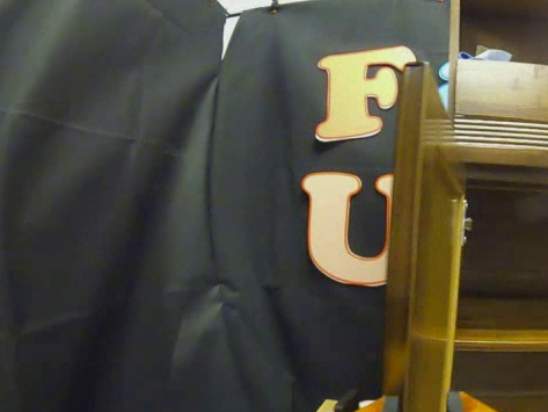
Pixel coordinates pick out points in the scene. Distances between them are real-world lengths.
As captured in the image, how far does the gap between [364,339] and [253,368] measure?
0.343 metres

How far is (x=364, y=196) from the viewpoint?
904mm

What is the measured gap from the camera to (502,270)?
1.991 feet

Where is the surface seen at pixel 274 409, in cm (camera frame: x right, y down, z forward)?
(-5.7, 68.0, 98.2)

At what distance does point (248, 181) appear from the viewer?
104.5 cm

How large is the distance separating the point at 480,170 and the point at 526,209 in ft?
1.106

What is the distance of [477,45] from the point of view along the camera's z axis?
746 millimetres

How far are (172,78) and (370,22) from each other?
2.026ft

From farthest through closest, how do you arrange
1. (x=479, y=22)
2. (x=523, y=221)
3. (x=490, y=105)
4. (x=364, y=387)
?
(x=364, y=387) → (x=479, y=22) → (x=523, y=221) → (x=490, y=105)

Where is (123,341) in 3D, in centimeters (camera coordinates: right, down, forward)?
(-36.6, 31.5, 73.7)

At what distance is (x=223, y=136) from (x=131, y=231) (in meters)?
0.413

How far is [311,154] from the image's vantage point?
1.000m

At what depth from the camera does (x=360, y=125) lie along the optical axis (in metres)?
0.933

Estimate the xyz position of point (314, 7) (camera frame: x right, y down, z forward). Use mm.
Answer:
(69, -777, 1131)

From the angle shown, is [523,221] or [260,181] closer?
[523,221]

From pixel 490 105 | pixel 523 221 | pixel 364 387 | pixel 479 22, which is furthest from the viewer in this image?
pixel 364 387

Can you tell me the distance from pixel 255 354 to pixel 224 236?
38.3cm

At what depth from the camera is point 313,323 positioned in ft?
3.224

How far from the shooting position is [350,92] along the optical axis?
96.7 centimetres

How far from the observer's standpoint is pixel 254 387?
38.62 inches

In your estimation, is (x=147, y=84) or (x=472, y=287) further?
(x=147, y=84)

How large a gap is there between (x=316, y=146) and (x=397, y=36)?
446 mm

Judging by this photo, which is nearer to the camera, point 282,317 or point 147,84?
point 147,84
